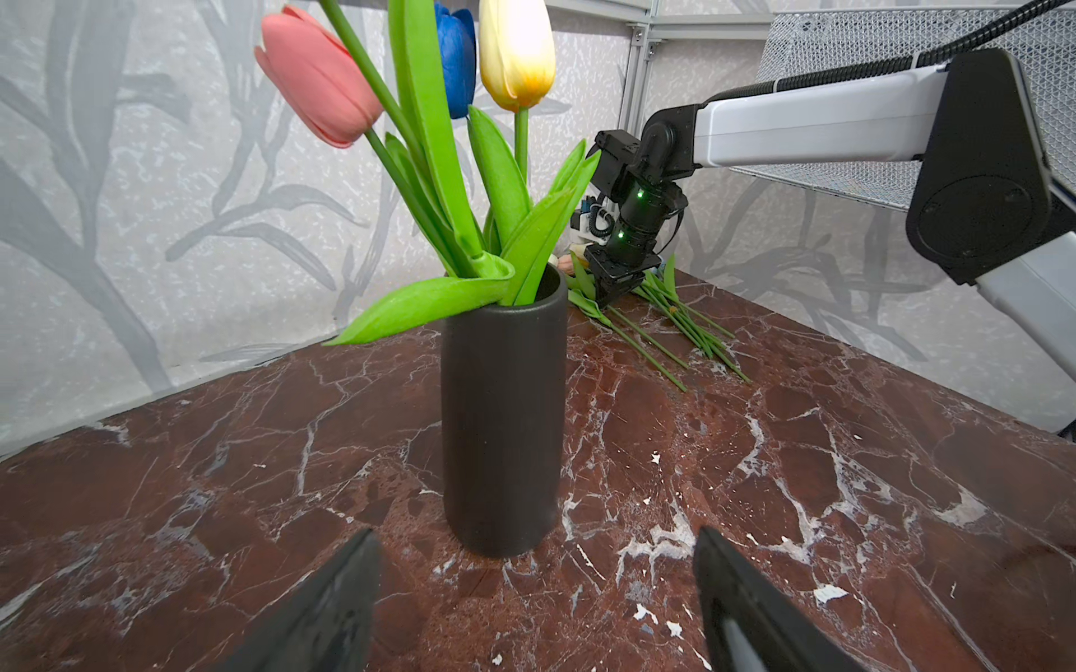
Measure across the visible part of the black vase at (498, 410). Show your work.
Physical size ~ 7.9 cm
Edge pixels: (441, 409), (563, 412)
Size in pixels = sqrt((563 - 441)**2 + (412 - 409)**2) = 122 px
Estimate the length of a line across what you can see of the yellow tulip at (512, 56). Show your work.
Physical size ~ 3.3 cm
Edge pixels: (479, 56), (554, 56)
Size in pixels = 554 - 479 = 75 px
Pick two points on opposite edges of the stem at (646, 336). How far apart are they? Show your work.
Physical size ~ 15.4 cm
Edge pixels: (610, 307), (689, 370)
Size in pixels = sqrt((689 - 610)**2 + (370 - 307)**2) = 101 px
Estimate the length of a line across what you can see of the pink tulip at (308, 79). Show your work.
Physical size ~ 3.1 cm
Edge pixels: (285, 99), (346, 49)
Size in pixels = sqrt((346 - 285)**2 + (99 - 49)**2) = 79 px
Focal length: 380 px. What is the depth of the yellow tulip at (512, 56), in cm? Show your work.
Distance = focal length * physical size / size in pixels = 380 * 3.3 / 75 = 16.7 cm
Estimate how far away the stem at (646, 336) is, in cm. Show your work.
Distance = focal length * physical size / size in pixels = 380 * 15.4 / 101 = 57.9 cm
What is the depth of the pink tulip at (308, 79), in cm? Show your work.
Distance = focal length * physical size / size in pixels = 380 * 3.1 / 79 = 14.9 cm
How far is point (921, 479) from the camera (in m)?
0.388
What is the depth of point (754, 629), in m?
0.068
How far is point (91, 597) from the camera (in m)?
0.268
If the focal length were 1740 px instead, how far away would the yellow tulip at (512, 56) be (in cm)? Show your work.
Distance = focal length * physical size / size in pixels = 1740 * 3.3 / 75 = 76.6 cm
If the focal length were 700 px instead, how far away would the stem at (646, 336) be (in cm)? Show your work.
Distance = focal length * physical size / size in pixels = 700 * 15.4 / 101 = 106.7 cm
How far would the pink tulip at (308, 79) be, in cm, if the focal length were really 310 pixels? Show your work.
Distance = focal length * physical size / size in pixels = 310 * 3.1 / 79 = 12.2 cm
